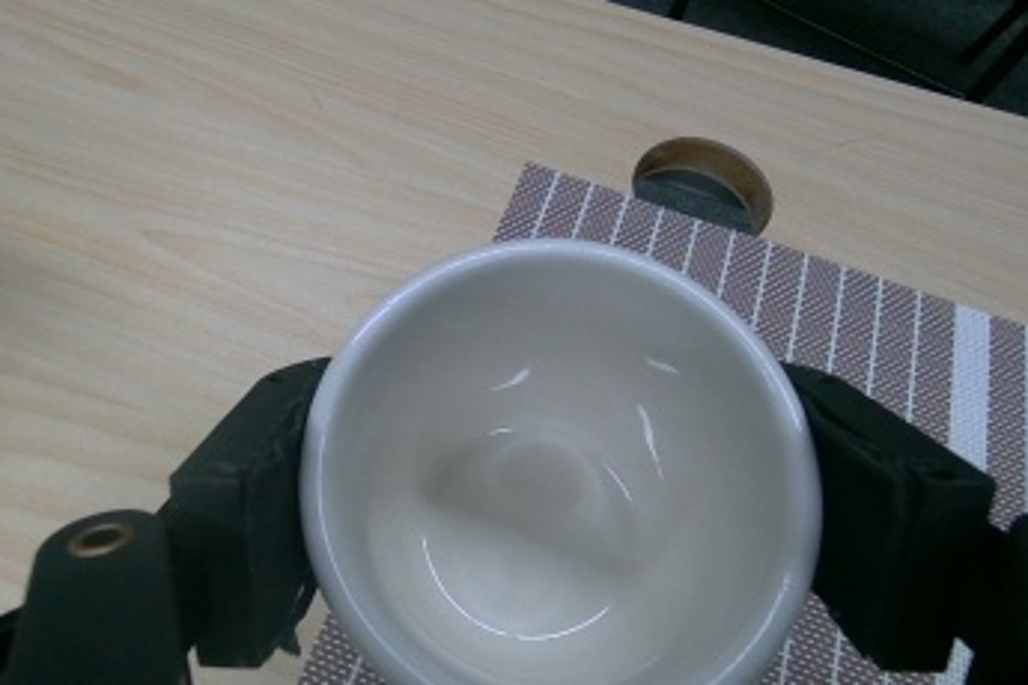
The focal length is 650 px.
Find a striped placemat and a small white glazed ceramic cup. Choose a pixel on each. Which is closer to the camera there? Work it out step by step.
Striped placemat: at (999, 388), depth: about 20.0 cm
Small white glazed ceramic cup: at (561, 483), depth: about 10.1 cm
Depths: 10.1 < 20.0
Closer to the camera: small white glazed ceramic cup
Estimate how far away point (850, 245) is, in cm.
22.2
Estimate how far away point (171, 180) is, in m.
0.222
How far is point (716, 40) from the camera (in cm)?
26.4
